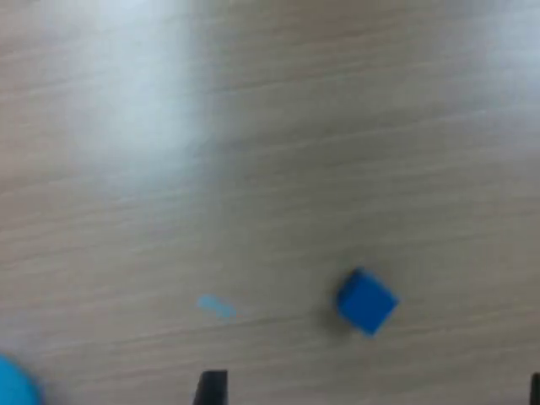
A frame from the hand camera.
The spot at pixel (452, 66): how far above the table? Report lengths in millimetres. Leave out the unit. 0
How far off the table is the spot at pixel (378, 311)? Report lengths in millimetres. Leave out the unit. 22
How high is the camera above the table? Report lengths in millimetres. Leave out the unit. 319
